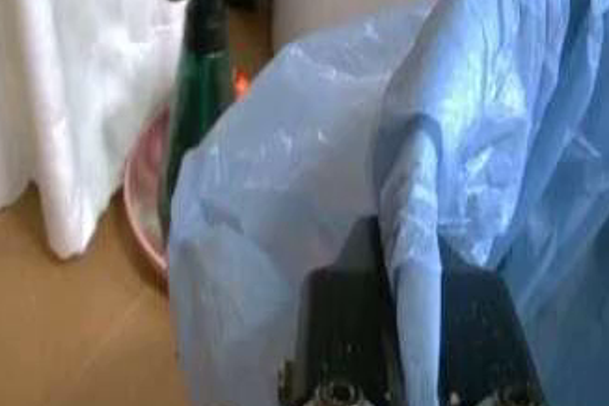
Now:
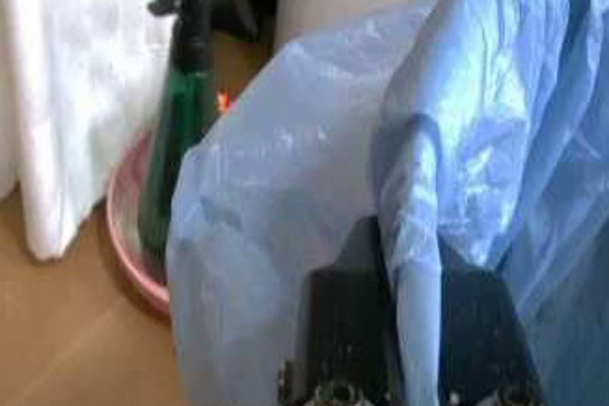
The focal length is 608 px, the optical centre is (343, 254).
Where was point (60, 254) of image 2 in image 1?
[82, 250]
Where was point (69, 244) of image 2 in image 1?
[90, 239]
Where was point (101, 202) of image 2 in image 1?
[118, 192]
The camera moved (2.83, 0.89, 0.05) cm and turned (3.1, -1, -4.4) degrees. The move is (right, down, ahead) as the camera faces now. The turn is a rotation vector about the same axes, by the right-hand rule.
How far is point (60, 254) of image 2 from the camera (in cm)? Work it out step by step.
Match in image 1: (82, 250)
Lens distortion: small
Without the rotation = (82, 250) rotated by (-3.1, 1, 4.4) degrees = (94, 263)
Disparity in x = 94 - 60 = 34 px
Pixels from centre = 94 - 343 = -249 px
Depth = (focal length × move right - pixels from centre × move ahead) / disparity = (608 × 2.83 - (-249) × 0.05) / 34 = (1720.64 - (-12.45)) / 34 = 1733.09 / 34 = 51.0 cm
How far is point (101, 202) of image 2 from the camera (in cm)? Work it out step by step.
Match in image 1: (118, 192)
Lens distortion: small, but non-square pixels can throw off triangulation
Depth by eye ≈ 56.2 cm
